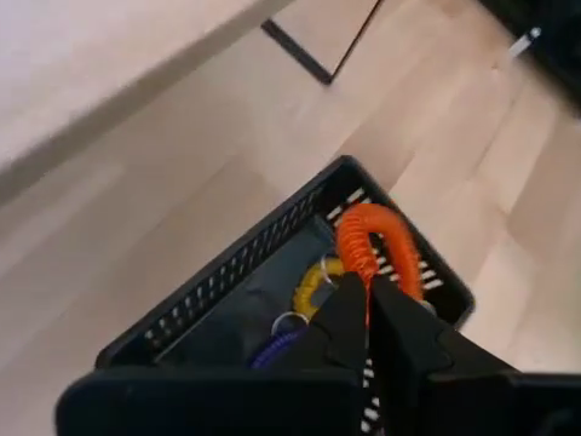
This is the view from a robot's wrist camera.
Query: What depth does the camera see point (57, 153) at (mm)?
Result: 87 millimeters
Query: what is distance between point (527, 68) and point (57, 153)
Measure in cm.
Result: 43.2 centimeters
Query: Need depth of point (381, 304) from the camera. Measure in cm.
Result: 8.3 centimeters
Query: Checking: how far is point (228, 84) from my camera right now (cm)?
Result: 27.0 centimeters
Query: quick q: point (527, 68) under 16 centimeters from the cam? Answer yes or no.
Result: no
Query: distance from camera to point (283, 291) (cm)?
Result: 23.1 centimeters
